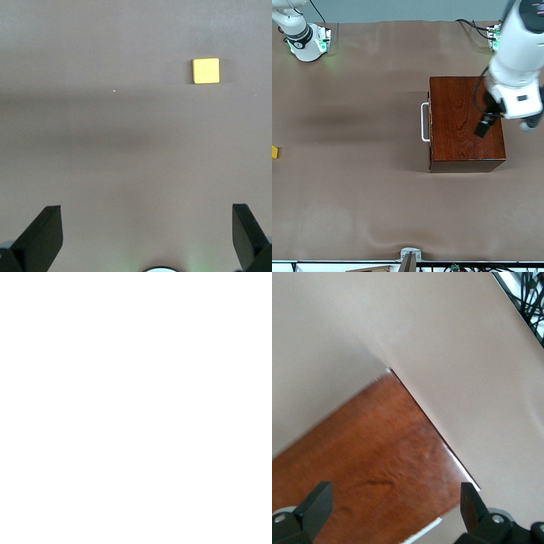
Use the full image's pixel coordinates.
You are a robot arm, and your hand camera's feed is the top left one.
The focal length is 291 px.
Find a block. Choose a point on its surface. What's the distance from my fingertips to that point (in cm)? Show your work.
Where the fingertips would meet: pixel (147, 210), depth ≈ 16.4 cm
Block: pixel (205, 70), depth ≈ 58.4 cm
Forward = object depth - fingertip depth = 58.4 - 16.4 = 42.0 cm
Right of the fingertips ≈ 8.9 cm
Down from the fingertips ≈ -12.9 cm
Total distance = sqrt(forward^2 + right^2 + down^2) = sqrt(42.0^2 + 8.9^2 + (-12.9)^2) = 44.8 cm
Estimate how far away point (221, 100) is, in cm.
64.0
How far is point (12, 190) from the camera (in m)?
0.705
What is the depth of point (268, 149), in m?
0.656
